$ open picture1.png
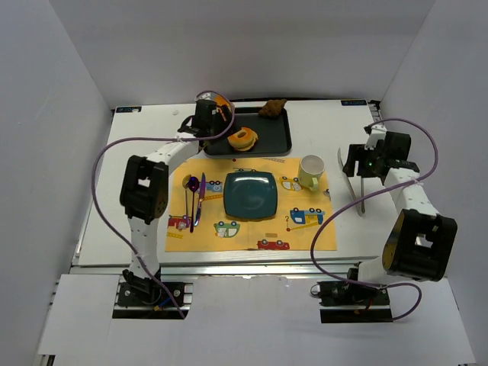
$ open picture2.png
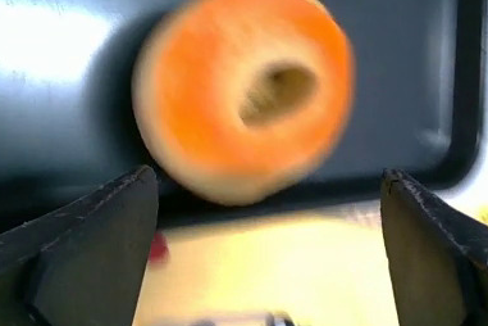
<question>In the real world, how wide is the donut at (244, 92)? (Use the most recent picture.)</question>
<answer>9.2 cm.</answer>
